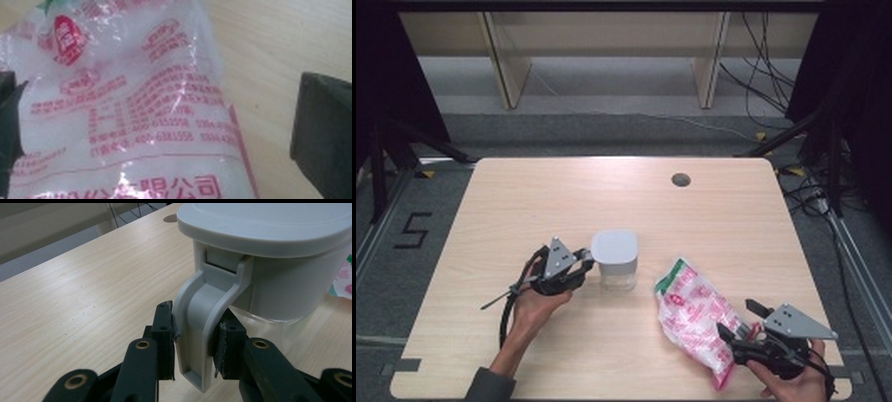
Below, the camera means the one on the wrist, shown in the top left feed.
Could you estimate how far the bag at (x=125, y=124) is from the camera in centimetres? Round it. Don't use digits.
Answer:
Fifteen centimetres.
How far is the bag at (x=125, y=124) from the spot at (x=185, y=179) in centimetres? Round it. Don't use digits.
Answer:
Three centimetres.
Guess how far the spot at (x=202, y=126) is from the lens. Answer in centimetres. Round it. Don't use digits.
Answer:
Fifteen centimetres.
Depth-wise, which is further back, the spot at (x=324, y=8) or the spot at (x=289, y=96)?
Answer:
The spot at (x=324, y=8).
